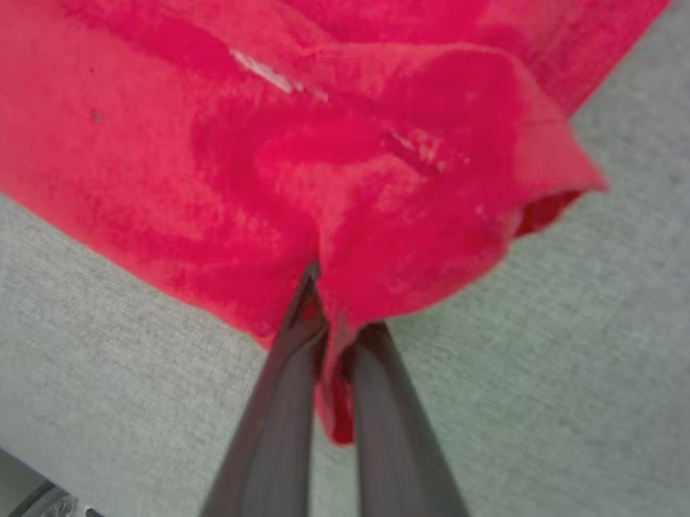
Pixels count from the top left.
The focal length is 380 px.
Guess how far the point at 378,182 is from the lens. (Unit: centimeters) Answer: 9.2 centimeters.
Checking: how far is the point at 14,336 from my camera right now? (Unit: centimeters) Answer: 12.9 centimeters.
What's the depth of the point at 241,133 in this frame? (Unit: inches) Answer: 3.8 inches.
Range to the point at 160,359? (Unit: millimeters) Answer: 120 millimeters.
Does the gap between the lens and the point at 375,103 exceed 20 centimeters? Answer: No.
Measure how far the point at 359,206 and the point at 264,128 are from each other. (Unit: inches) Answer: 1.3 inches.
